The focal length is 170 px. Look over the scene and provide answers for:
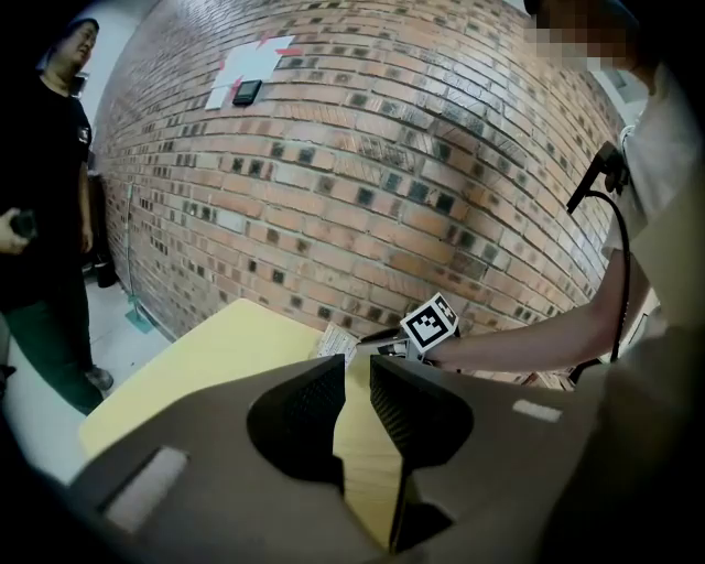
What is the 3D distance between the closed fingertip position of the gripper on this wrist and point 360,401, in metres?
0.36

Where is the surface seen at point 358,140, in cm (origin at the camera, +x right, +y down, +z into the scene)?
(0.9, -34.2, 34.6)

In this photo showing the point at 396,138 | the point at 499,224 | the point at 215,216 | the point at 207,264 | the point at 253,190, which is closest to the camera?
the point at 396,138

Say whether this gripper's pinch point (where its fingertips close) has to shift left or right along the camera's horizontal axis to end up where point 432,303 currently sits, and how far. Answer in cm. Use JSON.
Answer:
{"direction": "right", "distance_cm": 11.8}

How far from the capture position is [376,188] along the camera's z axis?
384 millimetres

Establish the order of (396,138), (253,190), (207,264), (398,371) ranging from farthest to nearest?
1. (207,264)
2. (253,190)
3. (396,138)
4. (398,371)

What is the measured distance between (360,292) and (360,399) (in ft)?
0.95

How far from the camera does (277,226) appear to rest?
1.461ft

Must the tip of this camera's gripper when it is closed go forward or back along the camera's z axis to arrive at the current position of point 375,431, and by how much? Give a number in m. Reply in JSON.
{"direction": "forward", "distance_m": 0.183}

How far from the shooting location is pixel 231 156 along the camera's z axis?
0.38 meters

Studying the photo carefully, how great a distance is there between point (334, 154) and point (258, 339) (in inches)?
21.26

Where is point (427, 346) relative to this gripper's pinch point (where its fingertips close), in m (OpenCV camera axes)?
(0.110, 0.059, 0.135)

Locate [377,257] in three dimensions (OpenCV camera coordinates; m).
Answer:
(0.061, -0.054, 0.443)

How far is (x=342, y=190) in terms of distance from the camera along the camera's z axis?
0.39m

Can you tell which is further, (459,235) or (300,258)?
(300,258)

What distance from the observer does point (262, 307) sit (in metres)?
0.54

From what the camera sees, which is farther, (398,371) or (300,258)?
(300,258)

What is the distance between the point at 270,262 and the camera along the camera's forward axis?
486 mm

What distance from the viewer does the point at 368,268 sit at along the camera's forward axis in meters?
0.46

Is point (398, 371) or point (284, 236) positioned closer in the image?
point (398, 371)

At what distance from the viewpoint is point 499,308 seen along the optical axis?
447 millimetres

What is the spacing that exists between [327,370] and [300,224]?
0.43 metres

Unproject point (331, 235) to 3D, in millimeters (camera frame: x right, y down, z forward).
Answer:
(-64, -114, 437)

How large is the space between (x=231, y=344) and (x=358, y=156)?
58.5 cm

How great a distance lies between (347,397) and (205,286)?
69.5 centimetres

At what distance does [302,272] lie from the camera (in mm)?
485

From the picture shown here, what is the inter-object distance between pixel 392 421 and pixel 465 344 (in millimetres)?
241
